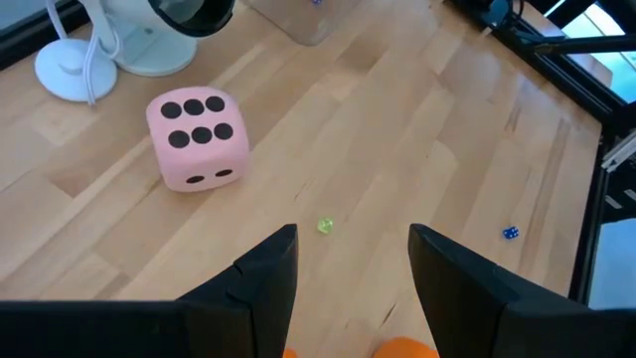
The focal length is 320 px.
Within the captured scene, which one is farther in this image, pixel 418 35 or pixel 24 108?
pixel 418 35

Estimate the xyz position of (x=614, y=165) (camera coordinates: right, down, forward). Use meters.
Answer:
(0.556, -0.033, 0.603)

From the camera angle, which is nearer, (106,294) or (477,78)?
(106,294)

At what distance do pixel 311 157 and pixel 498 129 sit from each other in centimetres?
35.1

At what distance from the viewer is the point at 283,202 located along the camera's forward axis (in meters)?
0.373

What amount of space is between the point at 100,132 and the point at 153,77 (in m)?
0.089

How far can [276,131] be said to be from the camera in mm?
404

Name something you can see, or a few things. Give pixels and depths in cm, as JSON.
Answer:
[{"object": "pink die", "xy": [198, 138], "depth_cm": 31.0}]

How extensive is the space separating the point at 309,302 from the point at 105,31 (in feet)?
1.131

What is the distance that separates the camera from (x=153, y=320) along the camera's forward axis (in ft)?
0.120

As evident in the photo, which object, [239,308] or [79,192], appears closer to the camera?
[239,308]

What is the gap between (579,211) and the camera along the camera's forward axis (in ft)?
1.774

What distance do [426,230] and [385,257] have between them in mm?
302

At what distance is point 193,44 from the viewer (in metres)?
0.395

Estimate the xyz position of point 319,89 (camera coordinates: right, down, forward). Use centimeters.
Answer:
(-0.2, -13.1, 45.1)

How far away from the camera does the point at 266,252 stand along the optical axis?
8.3cm

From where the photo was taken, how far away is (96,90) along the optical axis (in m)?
0.338

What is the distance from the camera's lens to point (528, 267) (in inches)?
18.12
